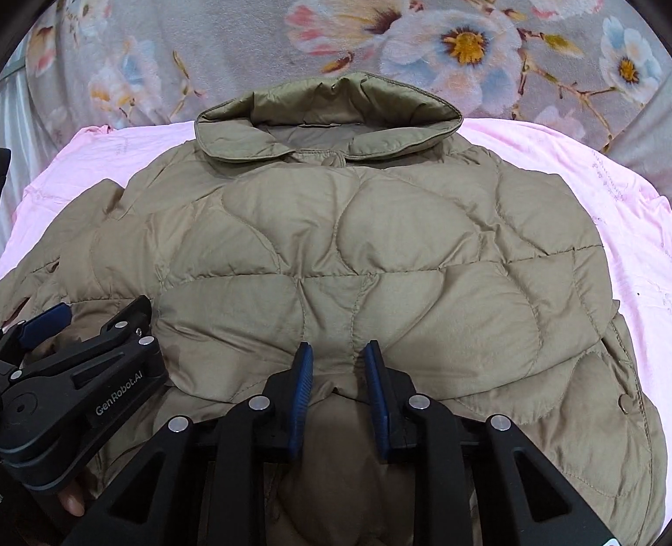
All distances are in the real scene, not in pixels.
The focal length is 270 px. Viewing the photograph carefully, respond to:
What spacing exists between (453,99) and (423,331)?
0.403 metres

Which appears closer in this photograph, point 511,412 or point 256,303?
point 511,412

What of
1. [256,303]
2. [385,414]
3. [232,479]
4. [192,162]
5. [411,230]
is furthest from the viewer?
[192,162]

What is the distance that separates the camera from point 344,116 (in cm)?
26.4

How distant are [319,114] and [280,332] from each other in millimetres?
248

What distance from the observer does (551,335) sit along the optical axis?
0.323ft

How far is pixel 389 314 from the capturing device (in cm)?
11.9

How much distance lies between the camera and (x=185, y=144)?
0.873 ft

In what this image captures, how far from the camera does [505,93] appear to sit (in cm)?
29.3

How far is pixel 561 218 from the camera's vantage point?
0.145 m

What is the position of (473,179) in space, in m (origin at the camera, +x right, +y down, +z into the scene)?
(0.104, -0.072, 0.178)

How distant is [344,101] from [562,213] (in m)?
0.235

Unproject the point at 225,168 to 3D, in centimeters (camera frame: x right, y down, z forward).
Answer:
(-10.3, -9.8, 22.4)

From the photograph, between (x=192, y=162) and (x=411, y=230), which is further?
(x=192, y=162)

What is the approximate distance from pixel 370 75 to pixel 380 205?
0.165 metres

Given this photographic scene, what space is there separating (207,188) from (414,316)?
0.639 ft

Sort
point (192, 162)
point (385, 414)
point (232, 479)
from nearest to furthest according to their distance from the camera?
point (232, 479) → point (385, 414) → point (192, 162)

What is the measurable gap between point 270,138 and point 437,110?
0.153 m

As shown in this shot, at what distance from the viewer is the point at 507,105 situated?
30.9cm

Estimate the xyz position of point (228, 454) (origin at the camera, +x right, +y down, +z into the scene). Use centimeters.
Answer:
(-2.7, 4.5, 5.2)

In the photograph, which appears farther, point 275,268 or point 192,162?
point 192,162

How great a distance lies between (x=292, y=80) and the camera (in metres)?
0.351

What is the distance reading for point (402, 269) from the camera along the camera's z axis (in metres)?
0.132
